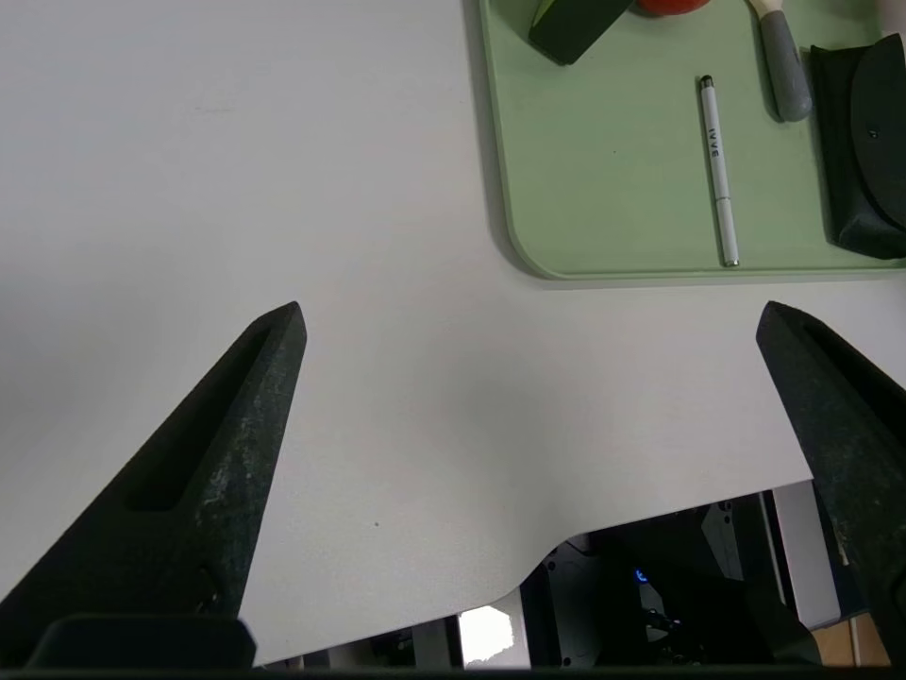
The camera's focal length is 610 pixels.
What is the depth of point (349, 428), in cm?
30.0
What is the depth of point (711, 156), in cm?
41.8
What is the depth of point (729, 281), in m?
0.414
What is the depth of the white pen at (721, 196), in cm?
43.0
